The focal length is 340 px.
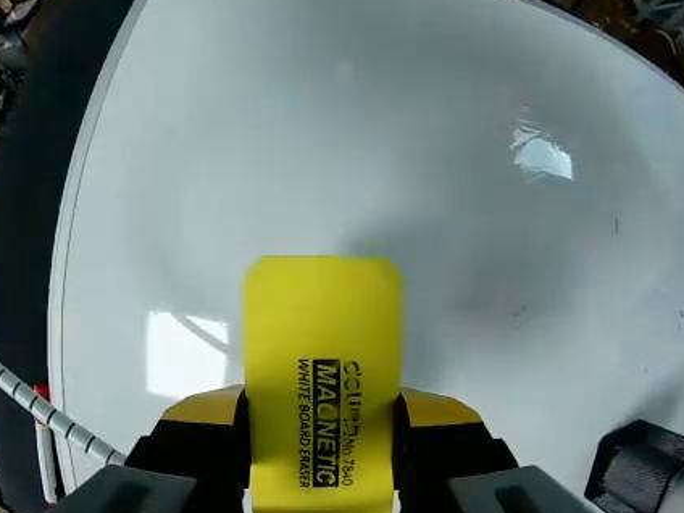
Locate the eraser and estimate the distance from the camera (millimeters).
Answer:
(325, 384), 90 millimeters

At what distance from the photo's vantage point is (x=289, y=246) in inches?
8.03

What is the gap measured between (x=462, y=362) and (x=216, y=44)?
290 millimetres

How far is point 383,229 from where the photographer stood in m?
0.21

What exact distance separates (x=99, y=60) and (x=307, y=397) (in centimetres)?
32.1

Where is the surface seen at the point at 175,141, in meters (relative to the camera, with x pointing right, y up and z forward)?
(-0.115, 0.079, 0.205)

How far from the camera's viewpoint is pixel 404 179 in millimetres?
211

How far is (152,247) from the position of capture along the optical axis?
0.20 m

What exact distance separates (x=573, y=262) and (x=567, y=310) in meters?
0.04

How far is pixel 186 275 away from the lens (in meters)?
0.20

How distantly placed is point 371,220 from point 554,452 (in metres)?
0.24

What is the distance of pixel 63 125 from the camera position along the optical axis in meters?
0.20

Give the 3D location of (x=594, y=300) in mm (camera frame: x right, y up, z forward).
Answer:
(201, -37, 214)

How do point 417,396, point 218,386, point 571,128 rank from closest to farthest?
point 417,396 → point 218,386 → point 571,128

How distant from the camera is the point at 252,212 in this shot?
0.20 meters

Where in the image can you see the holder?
[636,470]

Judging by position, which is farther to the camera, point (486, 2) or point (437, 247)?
point (486, 2)

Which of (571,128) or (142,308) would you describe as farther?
(571,128)

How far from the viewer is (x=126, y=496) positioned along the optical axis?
0.04m
